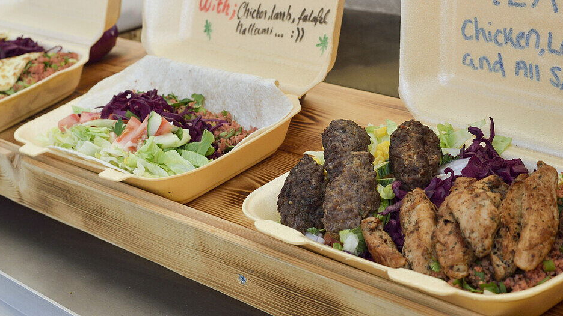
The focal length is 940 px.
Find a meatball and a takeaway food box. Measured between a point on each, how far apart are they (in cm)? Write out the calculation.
Meatball: at (350, 196), depth ≈ 75.0 cm
Takeaway food box: at (230, 23), depth ≈ 105.8 cm
Offset across the image ≈ 19.8 cm
Depth offset = 105.8 - 75.0 = 30.8 cm
Distance = √(offset across the image² + depth offset²) = √(19.8² + 30.8²) = 36.6 cm
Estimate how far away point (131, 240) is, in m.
0.844
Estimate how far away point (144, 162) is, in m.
0.863
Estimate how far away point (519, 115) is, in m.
0.839
